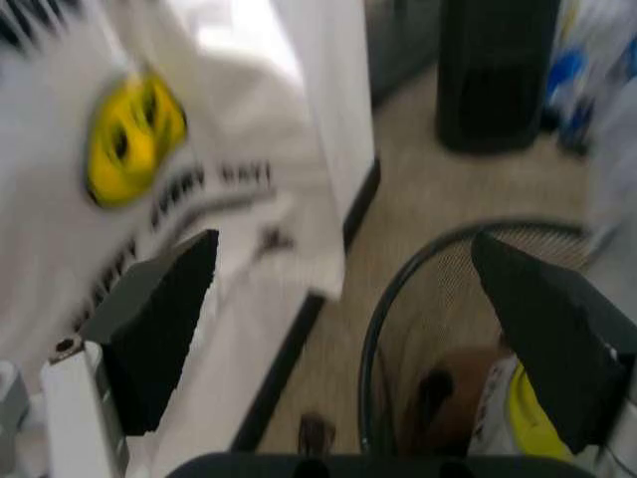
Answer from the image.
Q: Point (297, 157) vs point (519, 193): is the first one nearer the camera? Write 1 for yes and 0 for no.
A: 1
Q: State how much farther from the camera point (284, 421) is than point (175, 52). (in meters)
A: About 0.252 meters.
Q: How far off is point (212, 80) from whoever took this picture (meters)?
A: The depth is 0.223 meters.
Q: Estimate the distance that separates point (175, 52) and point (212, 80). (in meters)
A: I'd say 0.027 meters.
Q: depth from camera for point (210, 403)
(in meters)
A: Point (210, 403) sits about 0.355 meters away.
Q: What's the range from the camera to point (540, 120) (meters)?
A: The depth is 0.701 meters.
